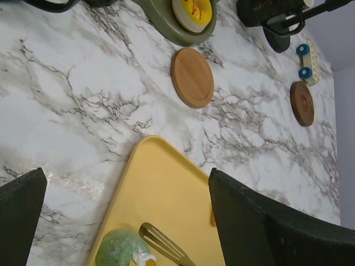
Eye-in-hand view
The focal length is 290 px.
distance from fingertips to the cupcake at (120, 257) (inches): 6
